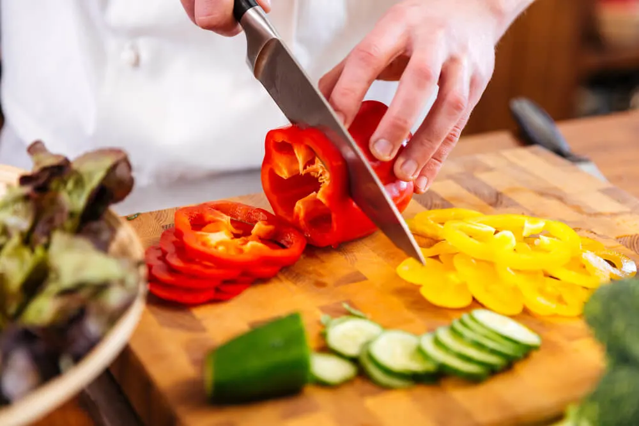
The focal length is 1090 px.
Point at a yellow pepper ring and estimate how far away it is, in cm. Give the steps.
Position in the image: (533, 227)
Opposite edges: (468, 220), (580, 239)
Size in pixels = √((580 - 468)² + (239 - 220)²) = 114 px
Physical size ≈ 6.8 cm
Depth = focal length · physical size / size in pixels = 1090 · 6.8 / 114 = 65.0 cm
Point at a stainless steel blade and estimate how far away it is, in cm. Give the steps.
Position in the image: (324, 120)
Opposite edges: (242, 16), (422, 262)
Size in pixels = √((422 - 242)² + (262 - 16)²) = 305 px
Physical size ≈ 17.2 cm
Depth = focal length · physical size / size in pixels = 1090 · 17.2 / 305 = 61.5 cm
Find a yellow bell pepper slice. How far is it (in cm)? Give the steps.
Position in the image: (436, 283)
Opposite edges: (401, 262), (471, 303)
Size in pixels = √((471 - 401)² + (303 - 262)²) = 81 px
Physical size ≈ 4.5 cm
Depth = focal length · physical size / size in pixels = 1090 · 4.5 / 81 = 60.6 cm
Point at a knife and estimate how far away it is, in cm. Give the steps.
Position in the image: (547, 134)
Opposite edges: (510, 102), (607, 181)
Size in pixels = √((607 - 510)² + (181 - 102)²) = 125 px
Physical size ≈ 9.5 cm
Depth = focal length · physical size / size in pixels = 1090 · 9.5 / 125 = 82.8 cm
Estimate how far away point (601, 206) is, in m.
0.708
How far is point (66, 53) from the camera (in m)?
0.765
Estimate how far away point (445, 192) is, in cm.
72.9
